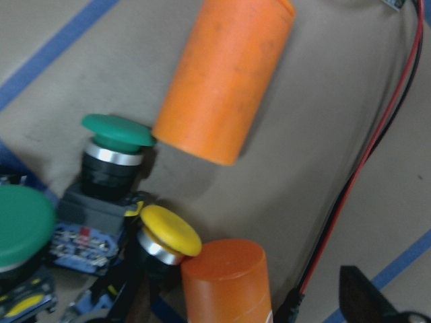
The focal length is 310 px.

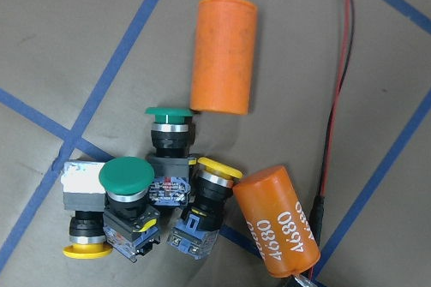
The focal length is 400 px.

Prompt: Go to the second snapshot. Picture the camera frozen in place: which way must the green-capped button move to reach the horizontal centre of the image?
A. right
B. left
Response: A.

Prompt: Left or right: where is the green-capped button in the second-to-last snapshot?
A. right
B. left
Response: B.

